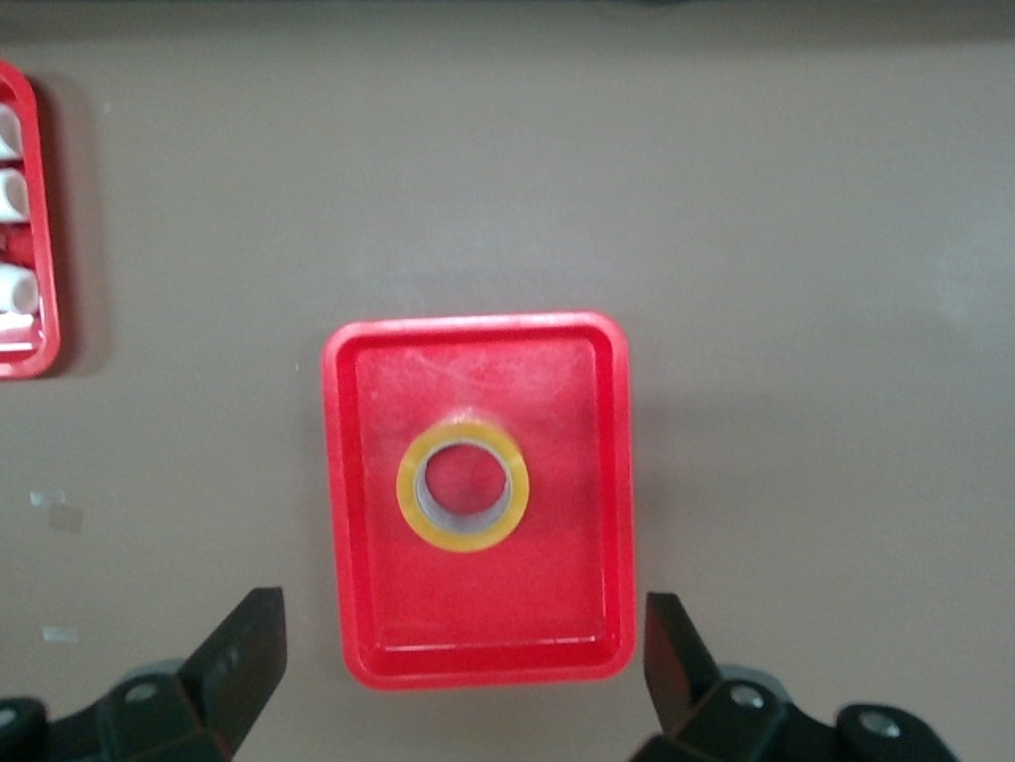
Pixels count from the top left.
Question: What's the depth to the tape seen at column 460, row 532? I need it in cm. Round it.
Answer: 52 centimetres

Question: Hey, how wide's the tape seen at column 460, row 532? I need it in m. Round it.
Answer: 0.11 metres

